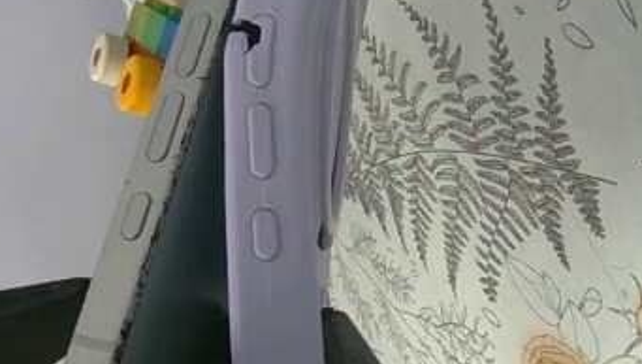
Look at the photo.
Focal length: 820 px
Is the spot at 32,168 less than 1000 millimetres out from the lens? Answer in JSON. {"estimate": true}
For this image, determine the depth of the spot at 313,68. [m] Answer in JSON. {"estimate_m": 0.12}
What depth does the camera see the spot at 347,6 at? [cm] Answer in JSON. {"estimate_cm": 15}
